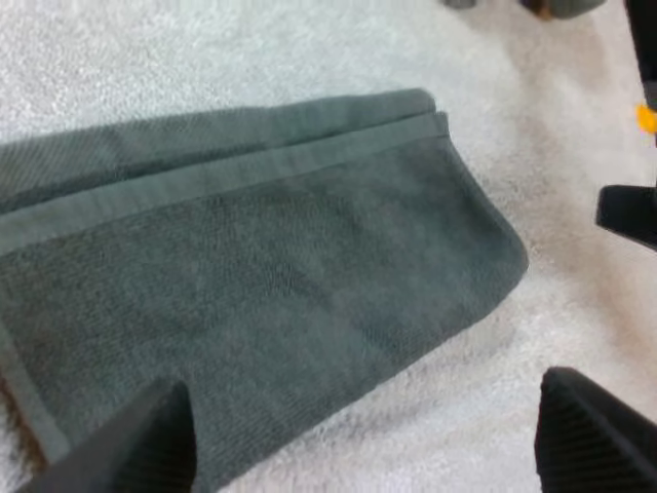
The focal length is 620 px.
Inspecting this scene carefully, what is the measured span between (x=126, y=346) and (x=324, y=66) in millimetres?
190

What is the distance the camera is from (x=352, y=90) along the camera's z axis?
1.173 ft

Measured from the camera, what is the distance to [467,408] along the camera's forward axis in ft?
1.207

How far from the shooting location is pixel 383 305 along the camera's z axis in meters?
0.338

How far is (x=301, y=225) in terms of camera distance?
31.2 centimetres

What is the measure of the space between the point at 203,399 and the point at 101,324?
0.052 metres

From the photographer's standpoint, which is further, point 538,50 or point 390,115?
point 538,50

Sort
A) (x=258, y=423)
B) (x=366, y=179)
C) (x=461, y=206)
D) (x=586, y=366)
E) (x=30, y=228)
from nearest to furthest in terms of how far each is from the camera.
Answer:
1. (x=30, y=228)
2. (x=258, y=423)
3. (x=366, y=179)
4. (x=461, y=206)
5. (x=586, y=366)

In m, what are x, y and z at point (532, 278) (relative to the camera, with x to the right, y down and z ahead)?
(0.134, 0.015, 0.442)

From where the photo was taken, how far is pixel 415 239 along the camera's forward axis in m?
0.367

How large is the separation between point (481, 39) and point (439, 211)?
0.155 metres

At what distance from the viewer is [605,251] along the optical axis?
0.523 meters

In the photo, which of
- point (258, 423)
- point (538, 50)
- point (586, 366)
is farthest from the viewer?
point (538, 50)

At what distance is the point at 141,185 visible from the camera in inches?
10.20

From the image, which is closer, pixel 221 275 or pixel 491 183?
pixel 221 275

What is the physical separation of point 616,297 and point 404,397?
10.61 inches

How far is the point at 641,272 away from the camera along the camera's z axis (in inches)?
22.06

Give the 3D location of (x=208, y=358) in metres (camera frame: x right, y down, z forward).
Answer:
(-0.056, 0.043, 0.264)

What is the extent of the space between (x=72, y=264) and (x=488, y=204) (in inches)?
10.85

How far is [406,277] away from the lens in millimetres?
355

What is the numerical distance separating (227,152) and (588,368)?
1.058 feet

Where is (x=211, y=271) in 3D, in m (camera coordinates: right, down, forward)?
(-0.057, 0.006, 0.273)

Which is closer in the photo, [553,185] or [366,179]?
[366,179]
